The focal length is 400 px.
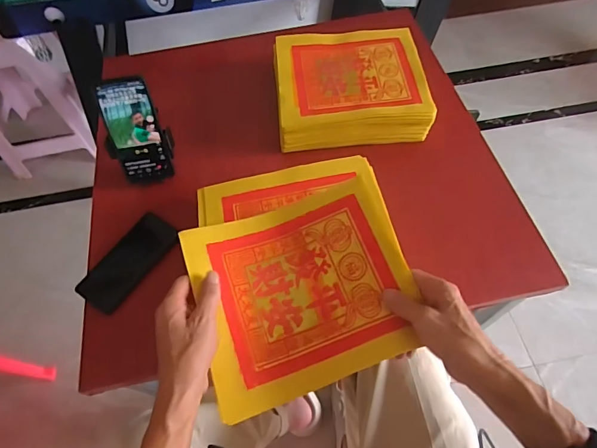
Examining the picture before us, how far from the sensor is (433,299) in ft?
1.43

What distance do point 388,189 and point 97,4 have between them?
0.70m

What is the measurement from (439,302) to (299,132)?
1.218 feet

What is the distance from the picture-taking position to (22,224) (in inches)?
52.05

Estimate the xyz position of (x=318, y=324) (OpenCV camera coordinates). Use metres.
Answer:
(0.024, 0.120, 0.475)

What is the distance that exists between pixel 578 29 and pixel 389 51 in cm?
152.2

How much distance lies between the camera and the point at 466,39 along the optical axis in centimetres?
173.4

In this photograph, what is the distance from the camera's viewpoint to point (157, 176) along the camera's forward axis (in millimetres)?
668

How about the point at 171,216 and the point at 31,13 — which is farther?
the point at 31,13

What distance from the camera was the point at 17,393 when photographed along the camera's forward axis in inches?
41.07

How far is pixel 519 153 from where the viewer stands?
55.75 inches

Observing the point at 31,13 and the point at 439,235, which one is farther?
the point at 31,13

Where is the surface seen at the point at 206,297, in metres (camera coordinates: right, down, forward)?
(-0.103, 0.083, 0.446)

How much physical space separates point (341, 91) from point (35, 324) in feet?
3.52

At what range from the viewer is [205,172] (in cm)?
71.0

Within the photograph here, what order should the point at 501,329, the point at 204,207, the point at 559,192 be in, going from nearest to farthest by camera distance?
the point at 204,207 < the point at 501,329 < the point at 559,192

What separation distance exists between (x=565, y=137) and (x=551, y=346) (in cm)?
72.4

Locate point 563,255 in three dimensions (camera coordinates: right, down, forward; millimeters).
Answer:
(784, 94, 1174)

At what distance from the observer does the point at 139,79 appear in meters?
0.59

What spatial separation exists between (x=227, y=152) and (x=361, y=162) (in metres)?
0.26

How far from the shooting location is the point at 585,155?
4.373 feet

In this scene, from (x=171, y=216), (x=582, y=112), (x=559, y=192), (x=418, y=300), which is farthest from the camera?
(x=582, y=112)
